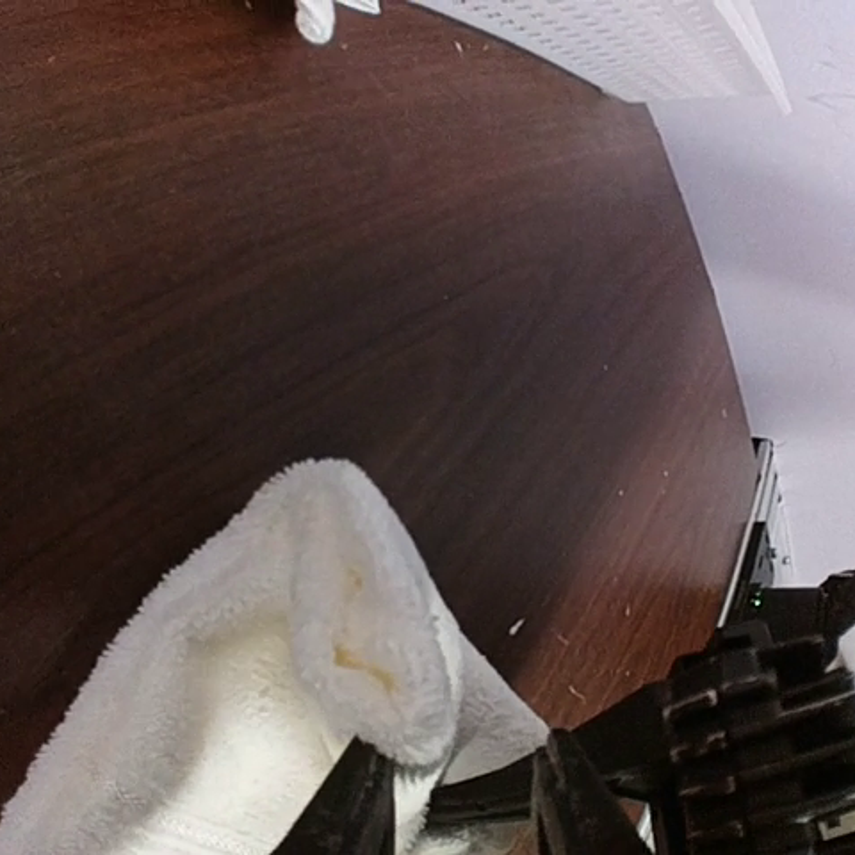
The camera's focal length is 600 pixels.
aligned with the towel at pixel <303, 633> within 2 centimetres? (Y/N)
=> N
how much further does the gripper need to advance to be level with the towel at pixel <303, 633>
In cm, please. Roughly is fine. Don't use digits.
=> three centimetres
